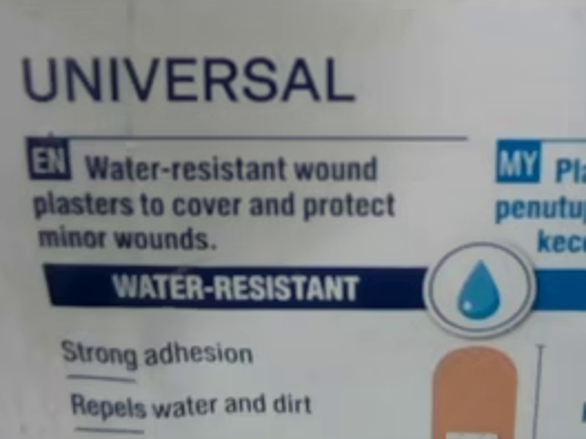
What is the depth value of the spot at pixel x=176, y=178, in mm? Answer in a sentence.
The range from the camera to the spot at pixel x=176, y=178 is 57 millimetres.
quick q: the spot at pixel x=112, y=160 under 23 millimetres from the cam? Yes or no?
no
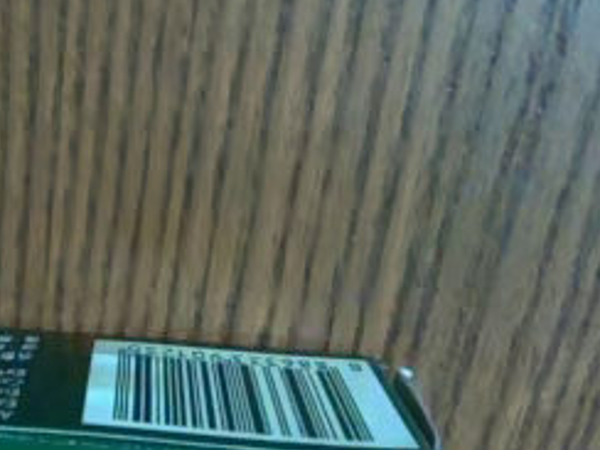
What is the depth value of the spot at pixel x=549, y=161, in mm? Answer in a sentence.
The range from the camera to the spot at pixel x=549, y=161 is 94 millimetres.
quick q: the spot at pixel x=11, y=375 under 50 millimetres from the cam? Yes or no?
no
